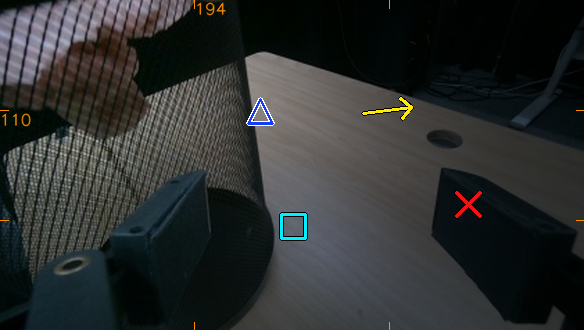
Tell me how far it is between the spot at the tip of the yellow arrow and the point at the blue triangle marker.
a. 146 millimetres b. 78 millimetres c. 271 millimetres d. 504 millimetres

c

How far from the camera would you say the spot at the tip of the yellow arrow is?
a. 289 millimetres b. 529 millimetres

b

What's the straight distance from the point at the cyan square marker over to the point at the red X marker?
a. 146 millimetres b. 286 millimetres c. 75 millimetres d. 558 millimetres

b

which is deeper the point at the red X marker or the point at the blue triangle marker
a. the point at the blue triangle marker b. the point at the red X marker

a

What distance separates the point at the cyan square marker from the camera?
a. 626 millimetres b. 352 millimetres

b

